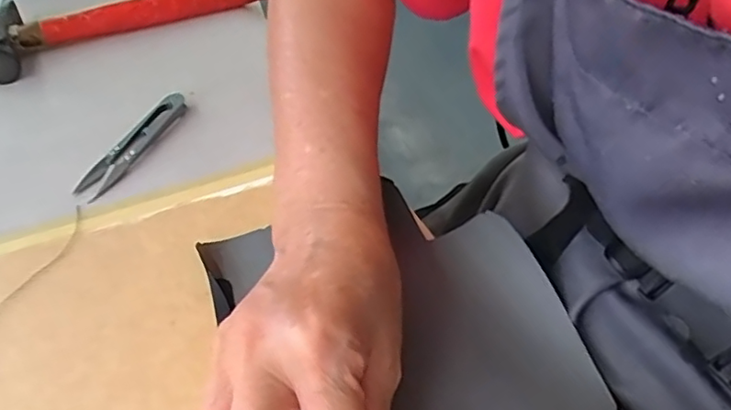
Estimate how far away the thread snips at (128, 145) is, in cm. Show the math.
Endpoints: (75, 196), (182, 95)
Real size ~ 9.9 cm
Size in the image = sqrt((182 - 75)**2 + (196 - 95)**2) = 147 px
Focal length ~ 590 px
Distance = focal length * real size / size in the image = 590 * 9.9 / 147 = 39.7 cm
